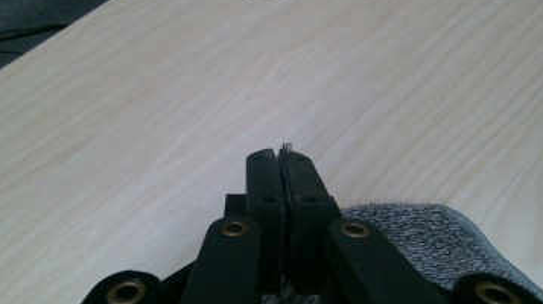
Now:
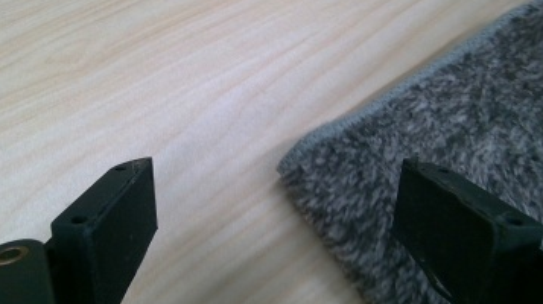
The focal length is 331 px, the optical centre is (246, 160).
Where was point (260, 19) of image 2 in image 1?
[211, 183]
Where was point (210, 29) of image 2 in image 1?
[174, 201]
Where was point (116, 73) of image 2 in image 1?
[110, 251]
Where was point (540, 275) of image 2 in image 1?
on the gripper
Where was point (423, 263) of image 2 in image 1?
on the gripper
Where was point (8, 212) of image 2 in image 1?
out of view
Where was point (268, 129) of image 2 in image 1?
hidden
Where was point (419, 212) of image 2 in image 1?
on the gripper
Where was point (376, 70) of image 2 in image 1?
hidden
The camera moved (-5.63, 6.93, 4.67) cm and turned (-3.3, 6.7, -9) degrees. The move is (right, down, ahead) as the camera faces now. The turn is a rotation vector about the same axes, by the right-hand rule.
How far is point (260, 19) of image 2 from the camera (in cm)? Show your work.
Match in image 1: (211, 183)
Lens distortion: small
Without the rotation = (211, 183) rotated by (3.3, -6.7, 9) degrees = (170, 155)
Shift in y = 155 - 19 = 136 px
Pixels from centre = 155 - 160 = -5 px
Depth = (focal length * move down - pixels from centre * move ahead) / shift = (331 * 6.93 - (-5) * 4.67) / 136 = (2293.83 - (-23.35)) / 136 = 2317.18 / 136 = 17.0 cm
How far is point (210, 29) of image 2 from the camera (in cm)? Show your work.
Match in image 1: (174, 201)
Lens distortion: small
Without the rotation = (174, 201) rotated by (3.3, -6.7, 9) degrees = (129, 168)
Shift in y = 168 - 29 = 139 px
Pixels from centre = 168 - 160 = 8 px
Depth = (focal length * move down - pixels from centre * move ahead) / shift = (331 * 6.93 - 8 * 4.67) / 139 = (2293.83 - 37.36) / 139 = 2256.47 / 139 = 16.2 cm
